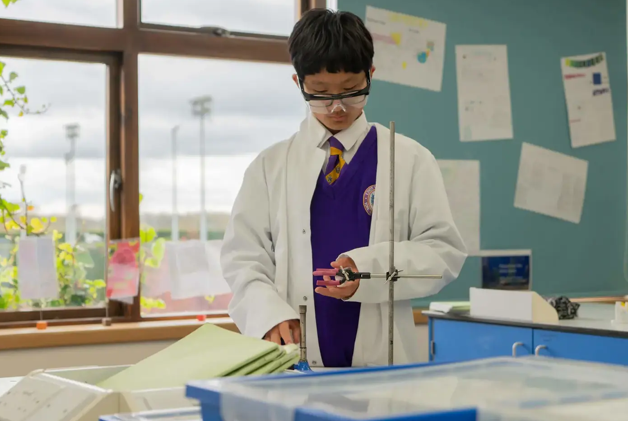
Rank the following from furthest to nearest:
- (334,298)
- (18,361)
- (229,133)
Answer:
(229,133) > (18,361) > (334,298)

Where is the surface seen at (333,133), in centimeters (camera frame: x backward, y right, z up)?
(-162, 4, 16)

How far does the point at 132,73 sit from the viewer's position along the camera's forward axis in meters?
3.06

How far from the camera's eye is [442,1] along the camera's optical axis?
356 cm

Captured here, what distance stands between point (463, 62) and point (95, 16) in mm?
1611

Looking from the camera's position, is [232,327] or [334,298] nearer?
[334,298]

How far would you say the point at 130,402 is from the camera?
3.07 ft

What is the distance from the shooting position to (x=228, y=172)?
3.26m

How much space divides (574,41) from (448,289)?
138 cm

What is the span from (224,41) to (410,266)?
201cm

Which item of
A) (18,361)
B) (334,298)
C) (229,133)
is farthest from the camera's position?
(229,133)

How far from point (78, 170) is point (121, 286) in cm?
47

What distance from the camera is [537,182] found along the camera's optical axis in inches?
148

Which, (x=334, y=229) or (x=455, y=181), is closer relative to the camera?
(x=334, y=229)

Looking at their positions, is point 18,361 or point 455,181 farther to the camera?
point 455,181

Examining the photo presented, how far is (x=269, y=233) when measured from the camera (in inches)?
63.8

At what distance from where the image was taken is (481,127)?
3.63 metres

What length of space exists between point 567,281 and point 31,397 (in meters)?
3.21

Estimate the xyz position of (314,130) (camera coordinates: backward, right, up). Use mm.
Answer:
(-1628, 2, 165)

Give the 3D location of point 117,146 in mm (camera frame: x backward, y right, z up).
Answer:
(-3096, -763, 249)

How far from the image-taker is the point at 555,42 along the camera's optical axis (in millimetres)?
3804

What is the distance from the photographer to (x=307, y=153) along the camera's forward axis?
63.6 inches

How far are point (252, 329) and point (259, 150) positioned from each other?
6.32 ft
